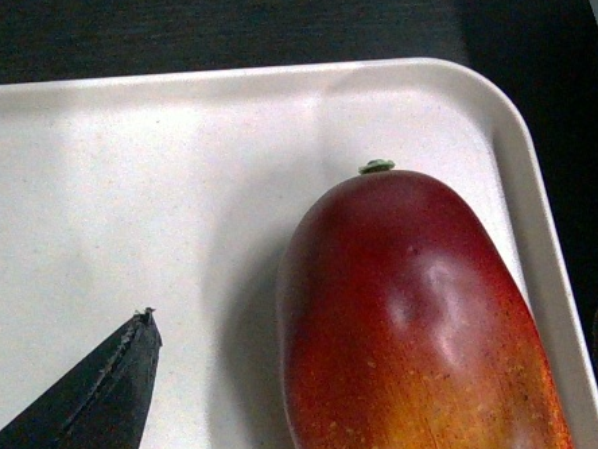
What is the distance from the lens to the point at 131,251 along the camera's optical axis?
0.540 feet

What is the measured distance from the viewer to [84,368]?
0.085 metres

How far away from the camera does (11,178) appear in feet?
0.556

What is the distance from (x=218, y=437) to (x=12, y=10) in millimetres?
158

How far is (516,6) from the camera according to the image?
194 millimetres

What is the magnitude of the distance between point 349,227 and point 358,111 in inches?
2.79

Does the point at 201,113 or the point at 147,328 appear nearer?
the point at 147,328

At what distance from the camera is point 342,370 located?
0.107 m

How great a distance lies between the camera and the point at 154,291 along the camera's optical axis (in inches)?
6.35

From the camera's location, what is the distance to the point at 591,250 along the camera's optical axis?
0.168 m

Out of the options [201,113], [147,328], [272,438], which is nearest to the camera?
[147,328]

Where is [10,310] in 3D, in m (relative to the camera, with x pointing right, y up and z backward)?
(-0.083, -0.025, -0.160)

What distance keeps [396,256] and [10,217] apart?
0.396 ft

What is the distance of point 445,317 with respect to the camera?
10.6 centimetres

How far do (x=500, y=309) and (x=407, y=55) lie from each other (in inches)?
4.24

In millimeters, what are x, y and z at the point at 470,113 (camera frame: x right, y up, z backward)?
(57, 37, -175)

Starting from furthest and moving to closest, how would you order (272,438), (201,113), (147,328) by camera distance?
(201,113) → (272,438) → (147,328)

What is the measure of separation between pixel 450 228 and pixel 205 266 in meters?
0.077

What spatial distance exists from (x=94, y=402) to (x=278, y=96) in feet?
0.395

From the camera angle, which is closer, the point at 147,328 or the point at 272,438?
the point at 147,328

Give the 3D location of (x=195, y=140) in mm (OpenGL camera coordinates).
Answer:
(-33, 27, -173)

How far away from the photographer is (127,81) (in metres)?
0.169

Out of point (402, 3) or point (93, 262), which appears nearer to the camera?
point (93, 262)
